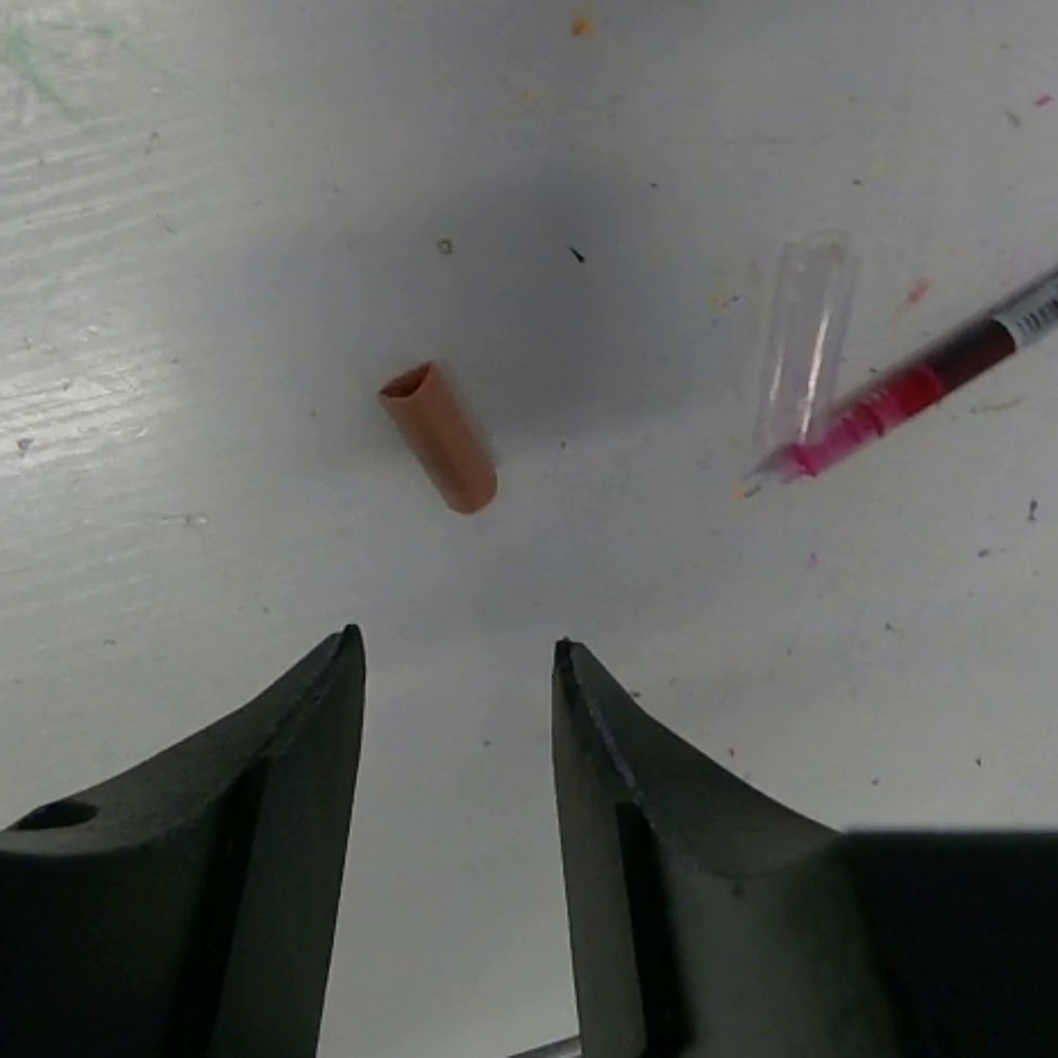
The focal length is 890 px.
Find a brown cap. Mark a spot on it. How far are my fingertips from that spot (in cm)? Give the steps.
Where the fingertips would meet: at (458, 656), depth: about 14.9 cm
Brown cap: at (418, 398), depth: about 17.4 cm
Ahead = object depth - fingertip depth = 17.4 - 14.9 = 2.5 cm
Right of the fingertips: about -0.9 cm
Down from the fingertips: about -4.7 cm
Distance = sqrt(ahead^2 + right^2 + down^2) = sqrt(2.5^2 + (-0.9)^2 + (-4.7)^2) = 5.4 cm
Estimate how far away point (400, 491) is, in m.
0.188
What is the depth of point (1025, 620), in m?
0.251
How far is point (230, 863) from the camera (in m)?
0.074
